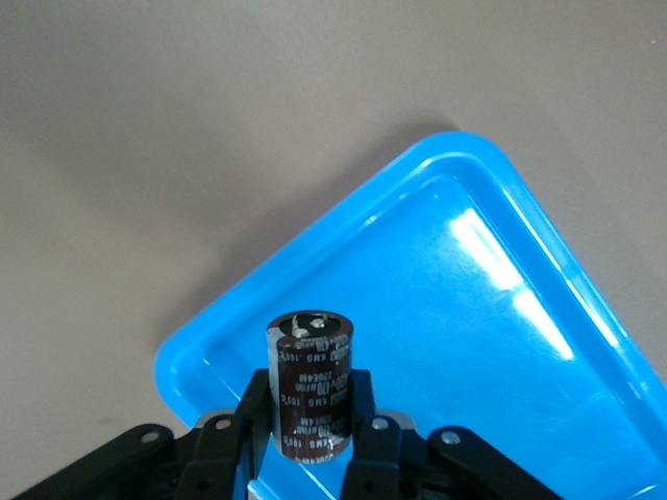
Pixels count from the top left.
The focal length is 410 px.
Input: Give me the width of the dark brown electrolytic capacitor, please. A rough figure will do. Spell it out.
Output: three centimetres
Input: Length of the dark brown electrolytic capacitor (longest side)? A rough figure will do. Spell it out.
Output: five centimetres
